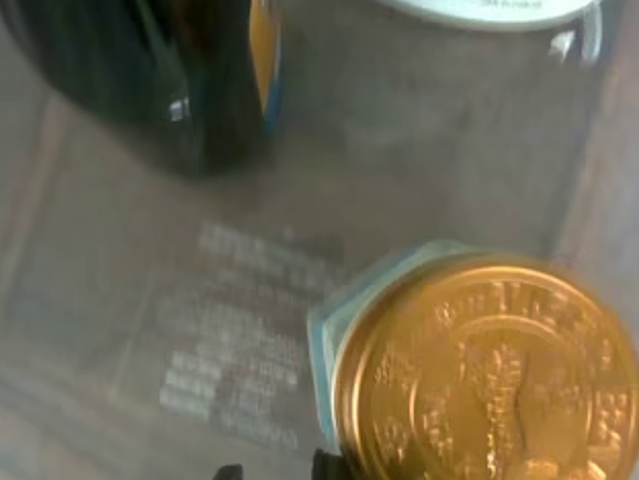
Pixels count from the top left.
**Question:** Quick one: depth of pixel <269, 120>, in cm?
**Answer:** 14.5

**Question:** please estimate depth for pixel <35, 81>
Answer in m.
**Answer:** 0.144

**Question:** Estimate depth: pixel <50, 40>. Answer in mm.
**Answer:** 77

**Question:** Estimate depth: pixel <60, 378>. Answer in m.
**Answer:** 0.138

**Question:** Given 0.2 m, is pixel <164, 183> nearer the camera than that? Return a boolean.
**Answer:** True

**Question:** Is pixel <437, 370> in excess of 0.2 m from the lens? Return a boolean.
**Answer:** False

